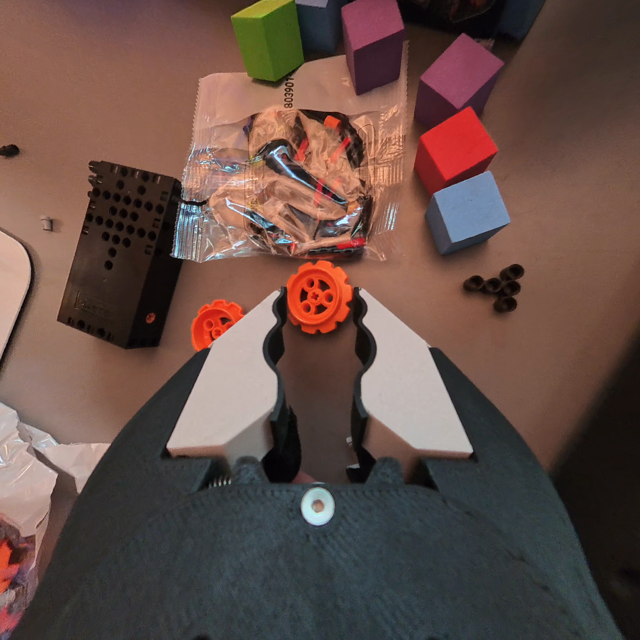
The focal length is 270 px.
Where along the depth axis is the surface at (211, 437), counting from the camera? In m, please. Roughly is fine. Leave out the unit.
Answer: 0.06
Which sits closer to the camera, the surface at (284, 174) or the surface at (129, 53), in this frame?
Answer: surface at (284, 174)
how far the surface at (289, 42) from the surface at (284, 174)
In m, please. Roughly is fine. Leave out the unit.
Answer: 0.07
For this image, is the camera closer to the surface at (236, 539) or not, when compared with the surface at (451, 299)?
Answer: yes
